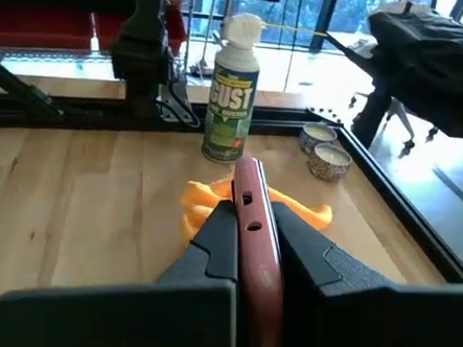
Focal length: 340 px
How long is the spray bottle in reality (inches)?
8 inches

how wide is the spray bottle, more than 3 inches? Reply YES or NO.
NO

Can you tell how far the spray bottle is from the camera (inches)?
18 inches

